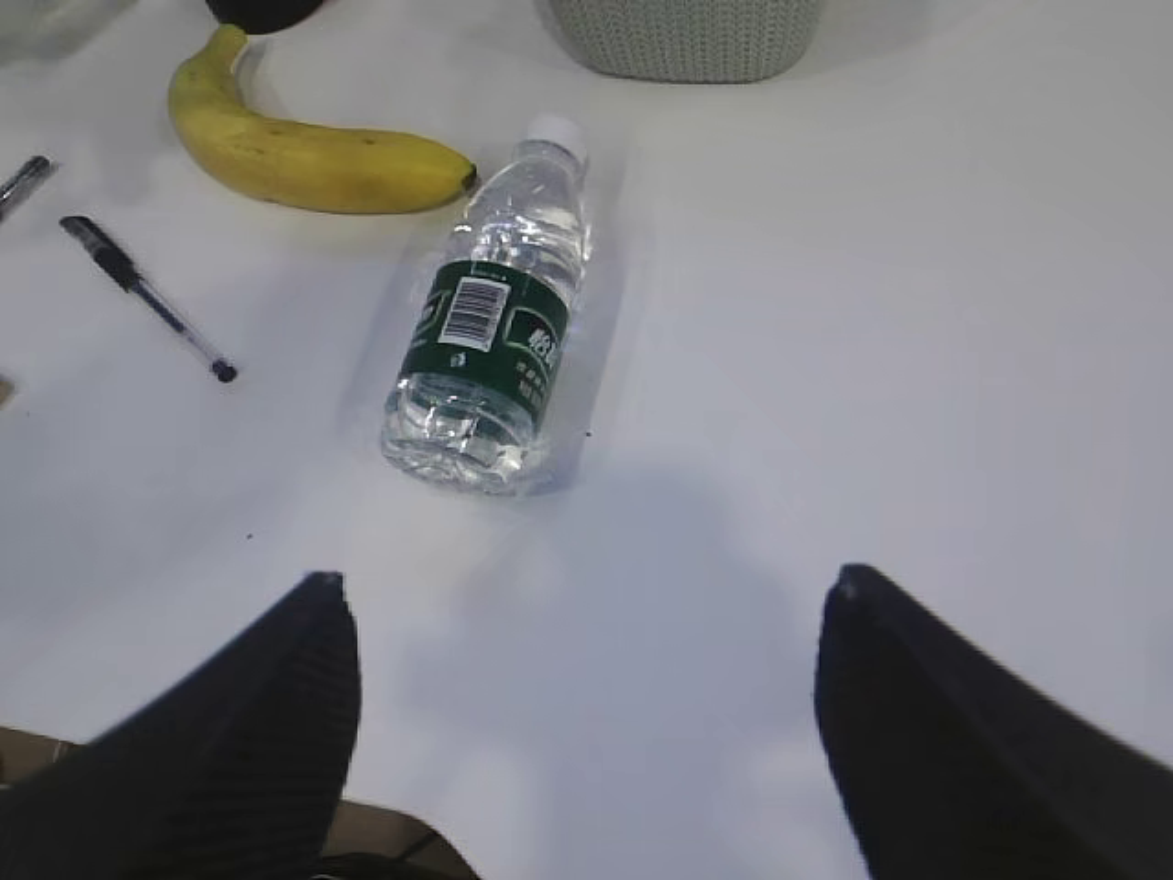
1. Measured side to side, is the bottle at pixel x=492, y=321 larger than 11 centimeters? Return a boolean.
false
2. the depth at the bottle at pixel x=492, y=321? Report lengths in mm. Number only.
356
